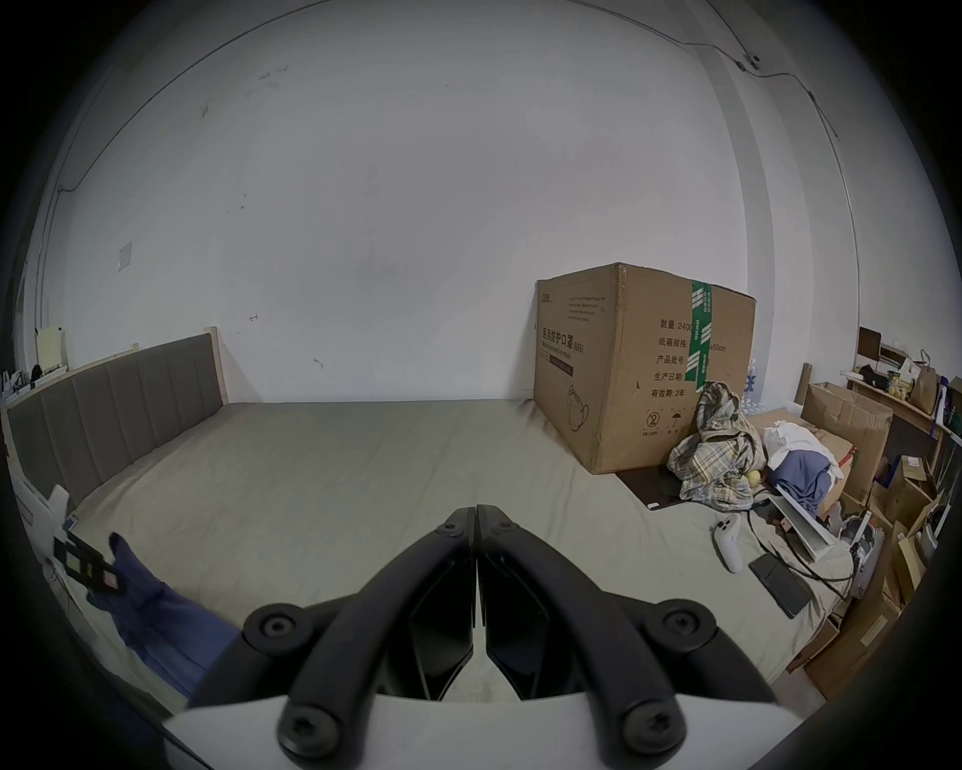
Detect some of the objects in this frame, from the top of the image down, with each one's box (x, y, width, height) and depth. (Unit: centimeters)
1. large cardboard box: [534, 263, 222, 210]; 56.9 cm
2. plaid shirt: [667, 382, 99, 129]; 47.9 cm

